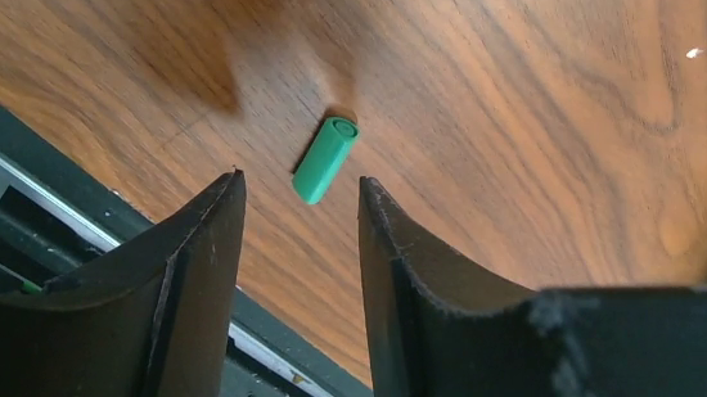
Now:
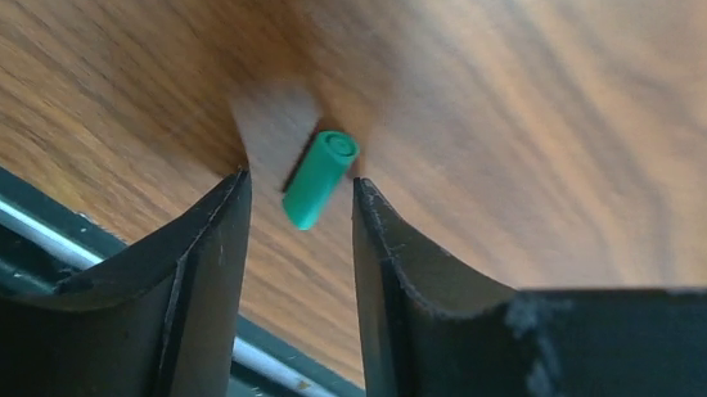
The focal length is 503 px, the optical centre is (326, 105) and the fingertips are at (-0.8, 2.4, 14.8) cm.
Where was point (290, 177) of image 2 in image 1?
[300, 159]
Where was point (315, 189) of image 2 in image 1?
[321, 169]
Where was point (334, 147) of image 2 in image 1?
[340, 130]
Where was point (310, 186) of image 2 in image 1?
[317, 167]
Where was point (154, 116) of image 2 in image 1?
[189, 101]
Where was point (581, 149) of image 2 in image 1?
[546, 138]
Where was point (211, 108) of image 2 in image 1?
[237, 95]
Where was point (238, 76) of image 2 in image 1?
[262, 68]
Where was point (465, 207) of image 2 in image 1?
[450, 191]
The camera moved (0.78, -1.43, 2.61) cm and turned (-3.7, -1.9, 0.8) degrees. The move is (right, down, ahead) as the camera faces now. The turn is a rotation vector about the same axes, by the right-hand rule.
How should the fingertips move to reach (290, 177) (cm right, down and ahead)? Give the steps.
Same point in image 1: (300, 159)
Lens distortion: small
With the camera's turn undone = (300, 159) rotated by (3.7, 1.9, -0.8) degrees = (317, 127)
Shift in y = 127 - 177 = -50 px
Pixels from centre = 127 - 105 = 22 px
Depth = (focal length * move down - pixels from centre * move ahead) / shift = (503 * (-1.43) - 22 * 2.61) / (-50) = (-719.29 - 57.42) / (-50) = -776.71 / (-50) = 15.5 cm
Right of the camera = (x - centre x) * depth / focal length = (290 - 326) * 15.5 / 503 = -1.1 cm
Down from the camera = (y - centre y) * depth / focal length = (177 - 105) * 15.5 / 503 = 2.2 cm
From the fingertips = (right, down, depth) - fingertips = (-1.1, 2.2, 15.5) - (-0.8, 2.4, 14.8) = (-0.3, -0.2, 0.7) cm
If I closed now, would that point be between the fingertips? maybe
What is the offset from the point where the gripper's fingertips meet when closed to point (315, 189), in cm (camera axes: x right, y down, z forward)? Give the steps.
Same point in image 1: (321, 169)
Lens distortion: small
With the camera's turn undone = (321, 169) rotated by (3.7, 1.9, -0.8) degrees = (338, 136)
Shift in y = 136 - 189 = -53 px
Pixels from centre = 136 - 105 = 31 px
Depth = (focal length * move down - pixels from centre * move ahead) / shift = (503 * (-1.43) - 31 * 2.61) / (-53) = (-719.29 - 80.91) / (-53) = -800.2 / (-53) = 15.1 cm
Right of the camera = (x - centre x) * depth / focal length = (315 - 326) * 15.1 / 503 = -0.3 cm
Down from the camera = (y - centre y) * depth / focal length = (189 - 105) * 15.1 / 503 = 2.5 cm
From the fingertips = (right, down, depth) - fingertips = (-0.3, 2.5, 15.1) - (-0.8, 2.4, 14.8) = (0.5, 0.1, 0.3) cm
If I closed now, would that point be between the fingertips? yes
